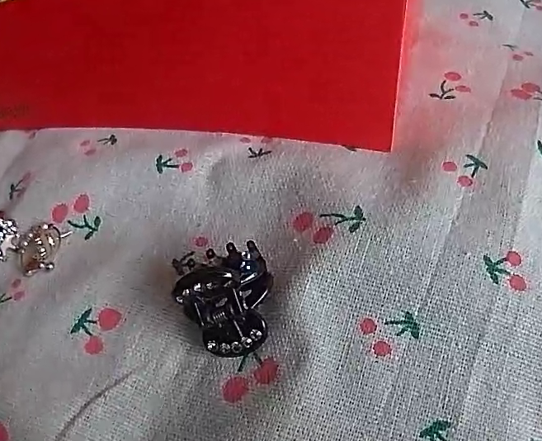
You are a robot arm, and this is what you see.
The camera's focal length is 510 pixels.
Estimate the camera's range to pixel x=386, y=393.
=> 10.4 centimeters
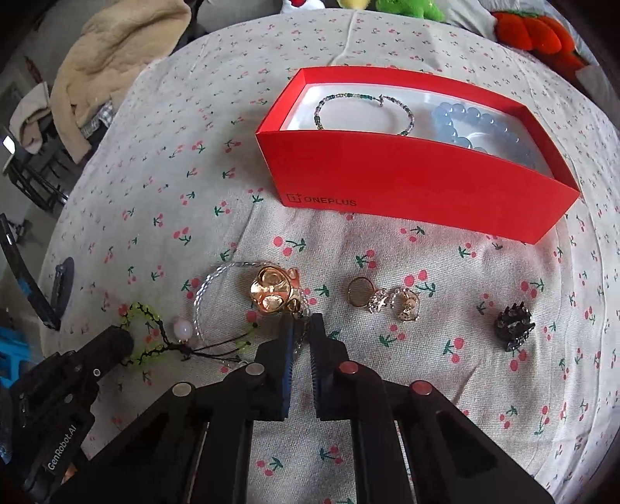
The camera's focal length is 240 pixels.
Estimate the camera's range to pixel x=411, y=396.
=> 6.4 centimeters
